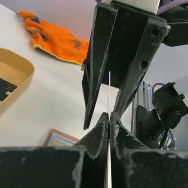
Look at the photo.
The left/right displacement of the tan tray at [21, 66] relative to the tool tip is twenty centimetres to the left.
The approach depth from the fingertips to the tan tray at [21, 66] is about twenty centimetres.
